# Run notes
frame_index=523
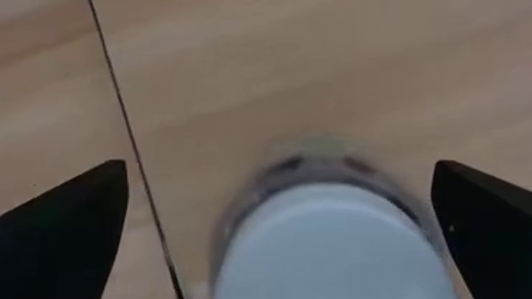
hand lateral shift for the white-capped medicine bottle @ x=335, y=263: Right 0.7 centimetres
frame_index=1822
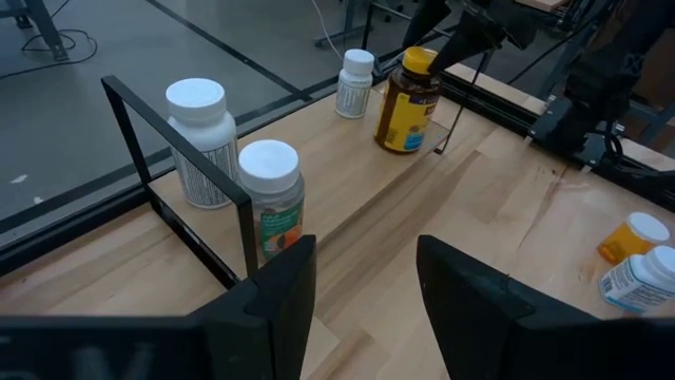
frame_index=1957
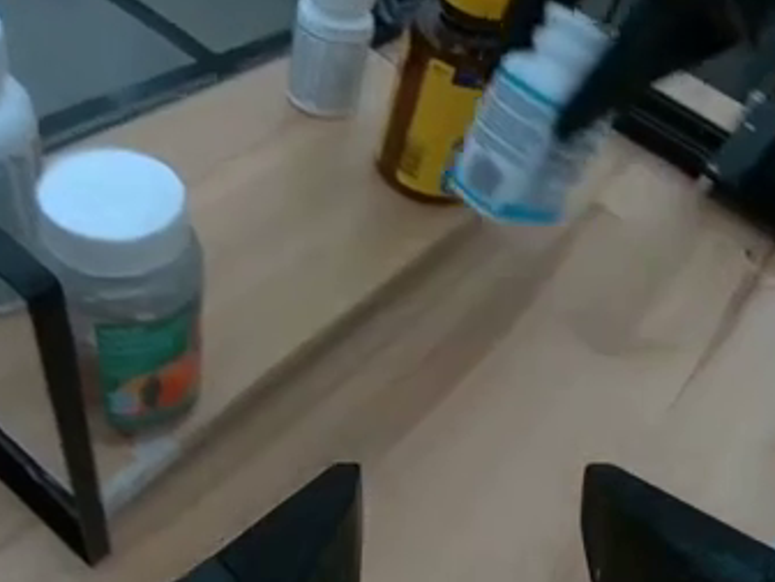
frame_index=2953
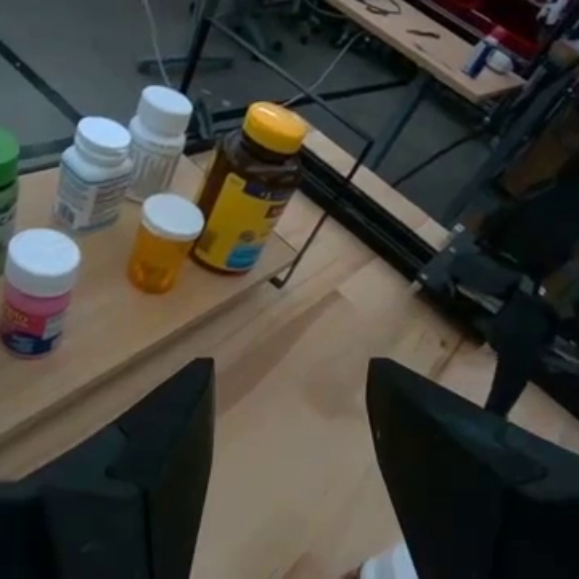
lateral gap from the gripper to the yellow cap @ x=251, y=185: Left 0.9 centimetres
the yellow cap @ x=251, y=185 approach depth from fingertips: 29.2 centimetres
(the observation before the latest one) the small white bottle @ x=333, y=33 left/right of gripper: Left
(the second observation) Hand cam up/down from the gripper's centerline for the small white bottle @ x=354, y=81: Up
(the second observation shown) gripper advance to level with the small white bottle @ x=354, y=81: 42.9 centimetres
